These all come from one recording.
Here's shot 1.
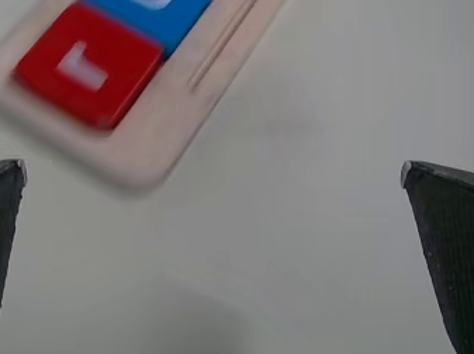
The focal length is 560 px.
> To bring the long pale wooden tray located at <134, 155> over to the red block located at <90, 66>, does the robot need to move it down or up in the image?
up
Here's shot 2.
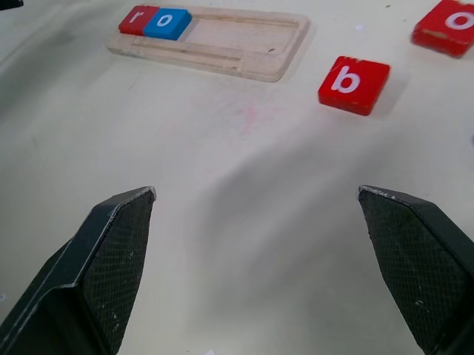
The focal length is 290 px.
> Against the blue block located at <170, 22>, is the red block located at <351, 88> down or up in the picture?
down
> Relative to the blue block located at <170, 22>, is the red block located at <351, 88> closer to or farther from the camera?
closer
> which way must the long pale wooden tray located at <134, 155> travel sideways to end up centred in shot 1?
right
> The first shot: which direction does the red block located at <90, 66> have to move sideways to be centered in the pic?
right
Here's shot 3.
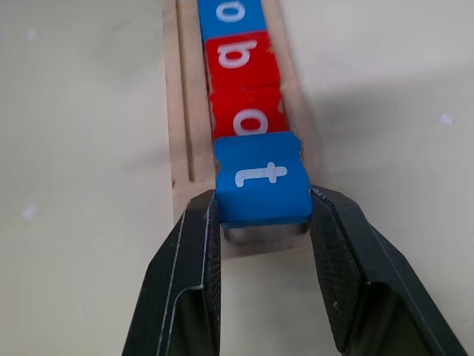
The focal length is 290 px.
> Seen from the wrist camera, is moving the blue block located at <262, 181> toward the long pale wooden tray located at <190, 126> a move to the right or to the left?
left
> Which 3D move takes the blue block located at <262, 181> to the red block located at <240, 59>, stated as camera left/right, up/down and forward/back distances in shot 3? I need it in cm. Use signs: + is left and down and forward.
(0.6, -5.6, 3.9)
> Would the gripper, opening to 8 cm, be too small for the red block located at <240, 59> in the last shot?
No
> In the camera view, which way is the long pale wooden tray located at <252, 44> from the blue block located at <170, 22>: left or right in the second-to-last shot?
right
